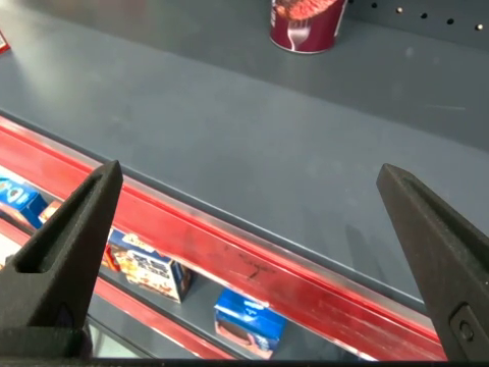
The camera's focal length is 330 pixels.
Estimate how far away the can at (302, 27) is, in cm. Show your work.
Physical size ≈ 6.9 cm
Endpoints: (271, 27), (338, 27)
Size in pixels = 338 - 271 = 67 px
Depth = focal length · physical size / size in pixels = 330 · 6.9 / 67 = 34.0 cm
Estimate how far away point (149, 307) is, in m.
0.593
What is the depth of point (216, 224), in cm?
23.4
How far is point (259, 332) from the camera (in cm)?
45.3
